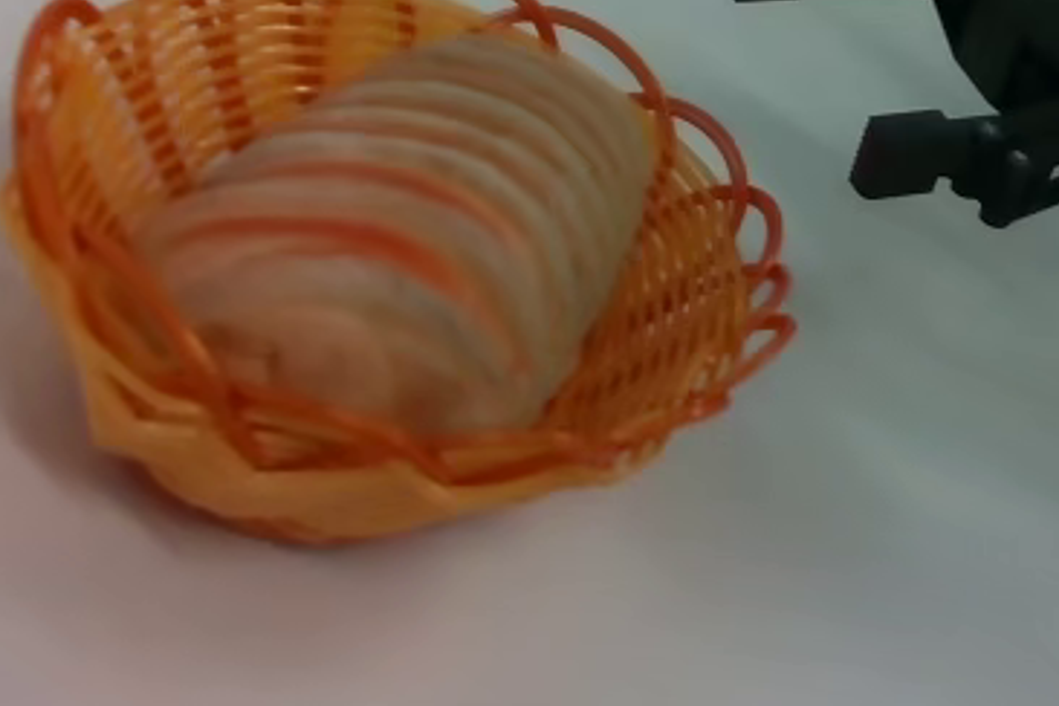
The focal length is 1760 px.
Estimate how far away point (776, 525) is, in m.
0.359
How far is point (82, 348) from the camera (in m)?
0.241
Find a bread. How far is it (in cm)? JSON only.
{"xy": [403, 258], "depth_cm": 28.0}
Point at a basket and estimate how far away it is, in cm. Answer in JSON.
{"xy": [140, 91], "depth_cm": 30.9}
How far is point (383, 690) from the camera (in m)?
0.266
